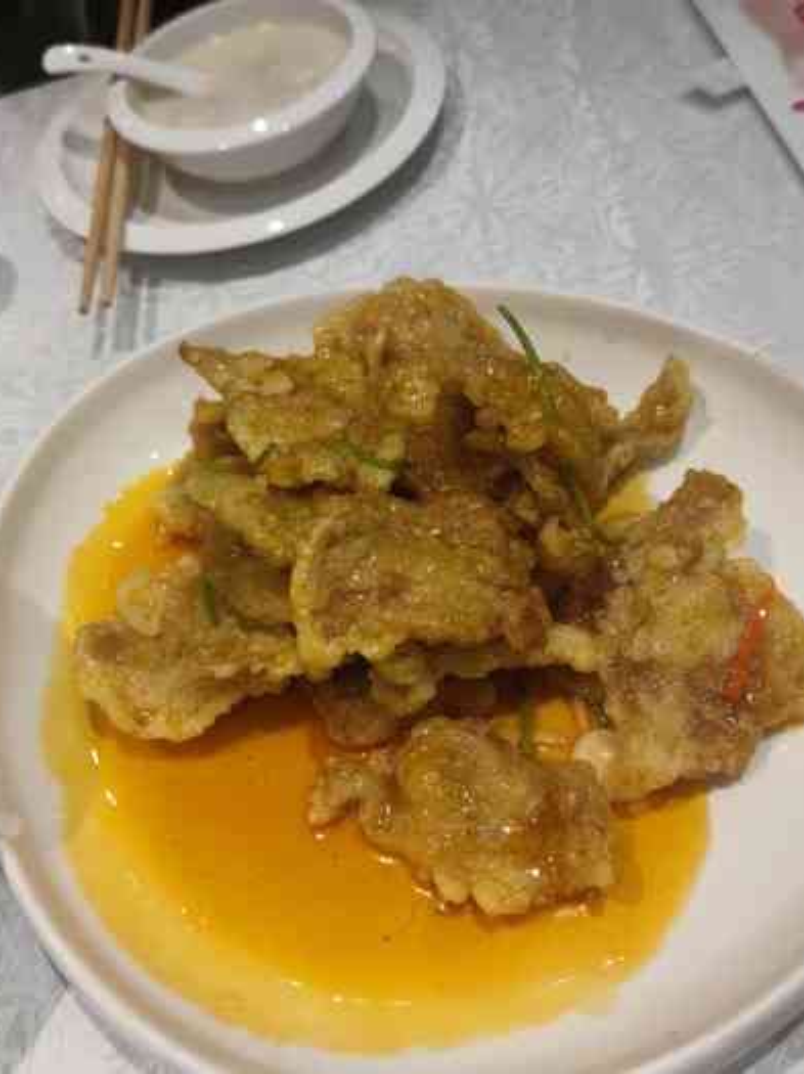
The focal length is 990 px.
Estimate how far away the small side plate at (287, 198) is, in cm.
46.9
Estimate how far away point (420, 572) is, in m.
0.267
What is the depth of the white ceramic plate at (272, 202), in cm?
46.9
